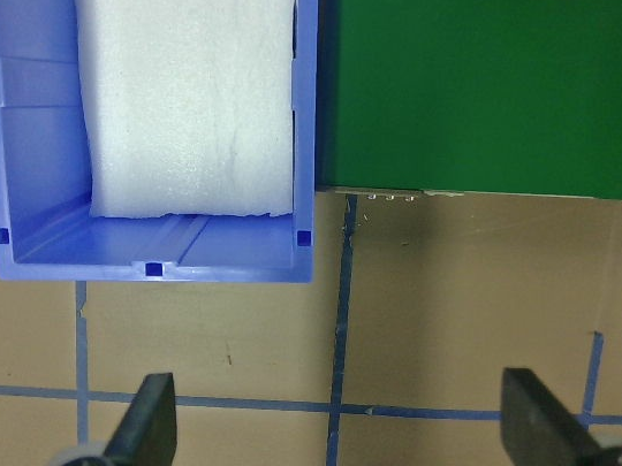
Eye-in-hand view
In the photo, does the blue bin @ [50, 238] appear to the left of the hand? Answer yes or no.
yes
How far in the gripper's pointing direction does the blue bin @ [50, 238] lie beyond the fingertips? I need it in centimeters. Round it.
around 22 centimeters
